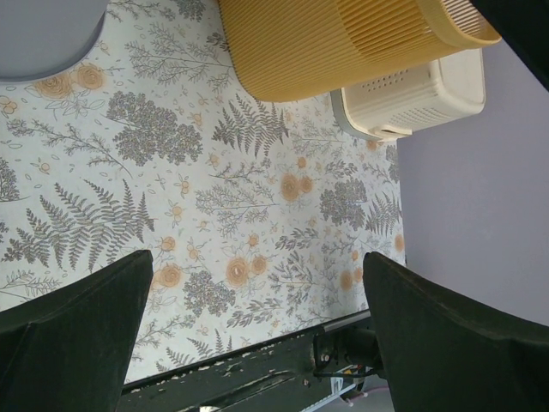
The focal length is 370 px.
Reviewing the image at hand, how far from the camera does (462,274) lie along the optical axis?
84.2 cm

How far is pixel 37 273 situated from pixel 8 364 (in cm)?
35.1

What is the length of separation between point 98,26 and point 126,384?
41.1 centimetres

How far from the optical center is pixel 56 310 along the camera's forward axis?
83mm

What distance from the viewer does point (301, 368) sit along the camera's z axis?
1.952ft

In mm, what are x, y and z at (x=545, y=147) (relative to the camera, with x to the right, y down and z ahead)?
(532, -116, 735)

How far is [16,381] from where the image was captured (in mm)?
66

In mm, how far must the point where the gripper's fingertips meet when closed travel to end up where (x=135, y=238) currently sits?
322

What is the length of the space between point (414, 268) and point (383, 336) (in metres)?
0.860

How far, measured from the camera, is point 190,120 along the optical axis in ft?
1.623

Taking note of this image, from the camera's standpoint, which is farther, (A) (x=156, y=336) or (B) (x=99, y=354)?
(A) (x=156, y=336)

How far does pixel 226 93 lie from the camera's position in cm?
54.2

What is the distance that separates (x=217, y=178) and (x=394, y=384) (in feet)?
1.411

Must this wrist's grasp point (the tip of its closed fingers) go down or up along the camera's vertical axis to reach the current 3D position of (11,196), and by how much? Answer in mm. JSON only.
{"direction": "up", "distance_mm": 29}

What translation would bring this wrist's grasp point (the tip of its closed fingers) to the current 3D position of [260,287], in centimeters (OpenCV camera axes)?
(-1.5, 10.3, 40.6)

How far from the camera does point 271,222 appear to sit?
1.905 ft

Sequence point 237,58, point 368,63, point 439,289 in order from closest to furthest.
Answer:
point 439,289 < point 368,63 < point 237,58

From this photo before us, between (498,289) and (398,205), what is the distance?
27.1 cm

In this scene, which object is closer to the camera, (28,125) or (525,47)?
(525,47)

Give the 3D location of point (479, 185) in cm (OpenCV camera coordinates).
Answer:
(45.0, -4.4, 81.7)

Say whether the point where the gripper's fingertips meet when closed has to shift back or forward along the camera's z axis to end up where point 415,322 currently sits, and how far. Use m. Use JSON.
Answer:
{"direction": "back", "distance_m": 0.050}

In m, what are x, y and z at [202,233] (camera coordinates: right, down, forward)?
(-0.097, 0.037, 0.492)

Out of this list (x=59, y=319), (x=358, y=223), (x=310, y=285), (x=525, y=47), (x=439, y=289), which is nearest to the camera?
(x=59, y=319)

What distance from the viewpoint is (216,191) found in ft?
1.688

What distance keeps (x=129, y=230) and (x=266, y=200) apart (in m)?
0.222

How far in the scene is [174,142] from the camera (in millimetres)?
475
